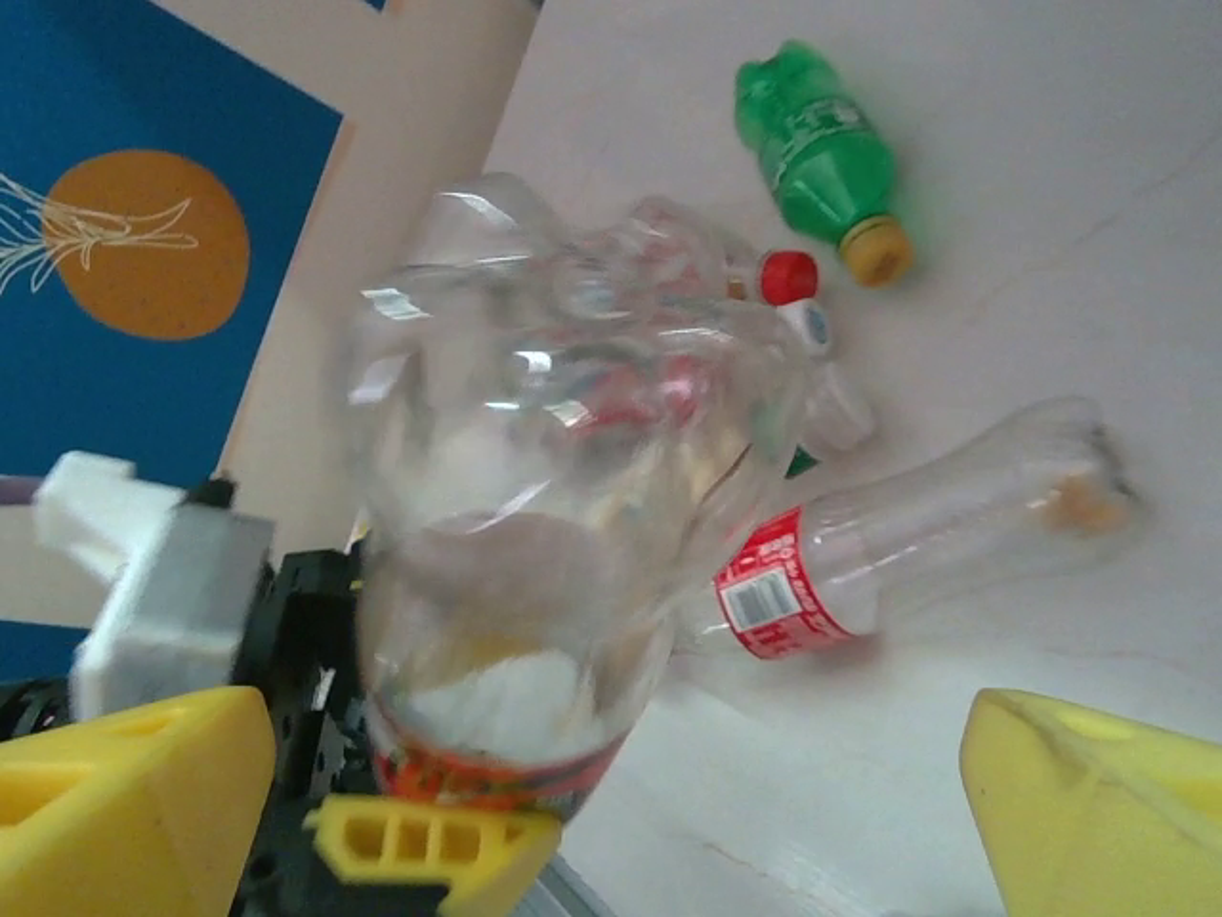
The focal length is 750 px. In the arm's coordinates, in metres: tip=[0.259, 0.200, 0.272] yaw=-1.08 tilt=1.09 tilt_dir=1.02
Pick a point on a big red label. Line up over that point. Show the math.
Big red label: at (779, 589)
Where the gripper would land: (1127, 762)
Error right in the image ~ -0.097 m
Error up in the image ~ 0.068 m
Image right, in the arm's axes = (cos(yaw), sin(yaw)) = (cos(-1.08), sin(-1.08)) = (0.471, -0.882)
Image up, in the arm's axes = (-sin(yaw), cos(yaw)) = (0.882, 0.471)
Move = error right * image right + error up * image up = -0.097 * (0.471, -0.882) + 0.068 * (0.882, 0.471) = (0.014, 0.118) m
New position = tip + move = (0.259, 0.200) + (0.014, 0.118) = (0.273, 0.318) m
Length of the move = sqrt(0.014**2 + 0.118**2) = 0.119 m
Lined up already (within 0.02 m)? 0.119 >= 0.02, so no
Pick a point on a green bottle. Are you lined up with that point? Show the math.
Green bottle: at (820, 157)
Where the gripper would land: (1127, 762)
Error right in the image ~ -0.053 m
Error up in the image ~ 0.273 m
Image right, in the arm's axes = (cos(yaw), sin(yaw)) = (cos(-1.08), sin(-1.08)) = (0.471, -0.882)
Image up, in the arm's axes = (-sin(yaw), cos(yaw)) = (0.882, 0.471)
Move = error right * image right + error up * image up = -0.053 * (0.471, -0.882) + 0.273 * (0.882, 0.471) = (0.216, 0.175) m
New position = tip + move = (0.259, 0.200) + (0.216, 0.175) = (0.475, 0.375) m
Length of the move = sqrt(0.216**2 + 0.175**2) = 0.278 m
Lined up (within 0.02 m)? 0.278 >= 0.02, so no
